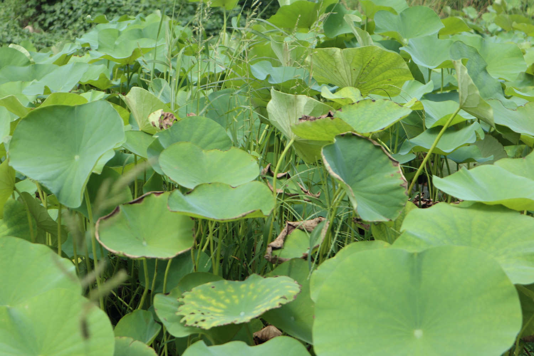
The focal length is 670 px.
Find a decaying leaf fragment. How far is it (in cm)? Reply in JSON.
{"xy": [288, 231], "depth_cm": 233.5}
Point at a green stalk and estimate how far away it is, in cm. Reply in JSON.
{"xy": [93, 245], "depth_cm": 218.1}
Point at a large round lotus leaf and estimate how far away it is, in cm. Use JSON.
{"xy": [235, 300], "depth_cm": 201.6}
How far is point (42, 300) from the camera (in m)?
1.84
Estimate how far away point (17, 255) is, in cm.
205.0
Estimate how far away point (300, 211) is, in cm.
271.4
